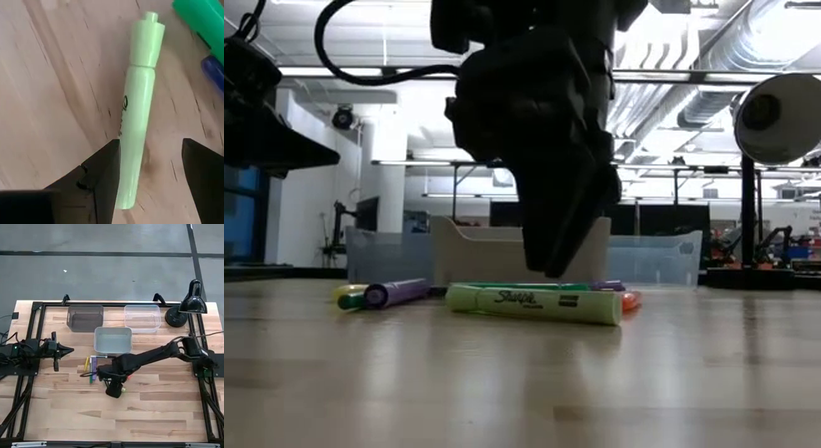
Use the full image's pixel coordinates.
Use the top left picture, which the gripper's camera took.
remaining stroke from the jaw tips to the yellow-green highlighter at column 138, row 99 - 0.008m.
